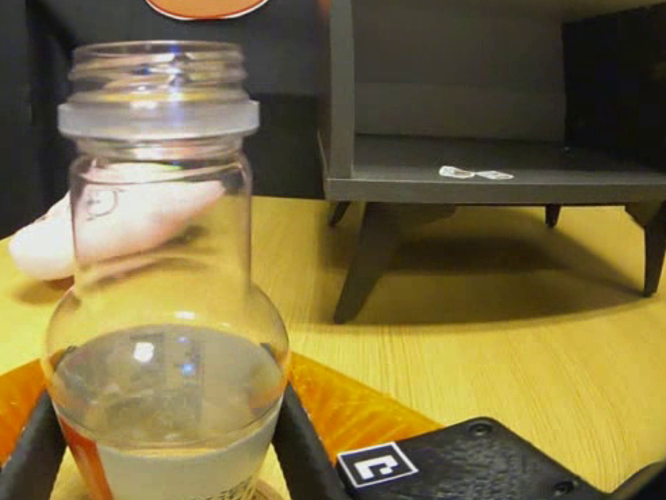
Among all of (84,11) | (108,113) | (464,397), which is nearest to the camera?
(108,113)

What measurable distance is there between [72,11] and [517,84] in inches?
29.15

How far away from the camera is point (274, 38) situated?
59.7 cm

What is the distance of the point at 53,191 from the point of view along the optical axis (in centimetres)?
72.0

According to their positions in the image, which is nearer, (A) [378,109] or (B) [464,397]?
(B) [464,397]

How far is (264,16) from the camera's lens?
58.0 cm

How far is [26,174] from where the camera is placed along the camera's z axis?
0.647m

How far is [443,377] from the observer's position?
282 mm

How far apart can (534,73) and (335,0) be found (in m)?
0.351

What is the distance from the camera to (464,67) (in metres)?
0.446

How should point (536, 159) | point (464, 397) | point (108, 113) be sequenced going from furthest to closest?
point (536, 159), point (464, 397), point (108, 113)

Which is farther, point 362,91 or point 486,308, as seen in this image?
point 362,91

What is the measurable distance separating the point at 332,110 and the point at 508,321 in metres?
0.246

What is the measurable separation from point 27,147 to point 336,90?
0.692 meters

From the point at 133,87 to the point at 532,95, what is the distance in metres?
0.521

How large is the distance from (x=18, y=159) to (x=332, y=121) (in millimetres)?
683

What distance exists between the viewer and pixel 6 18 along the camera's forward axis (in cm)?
49.6

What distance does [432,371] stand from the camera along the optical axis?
11.36 inches

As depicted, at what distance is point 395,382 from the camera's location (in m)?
0.276

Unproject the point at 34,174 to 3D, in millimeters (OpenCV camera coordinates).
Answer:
(-559, -148, 665)

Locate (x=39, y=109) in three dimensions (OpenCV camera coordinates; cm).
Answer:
(-54.2, -29.2, 63.3)

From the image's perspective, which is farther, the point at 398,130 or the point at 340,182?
the point at 398,130

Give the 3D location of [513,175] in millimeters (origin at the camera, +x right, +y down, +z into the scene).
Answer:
(135, -51, 294)
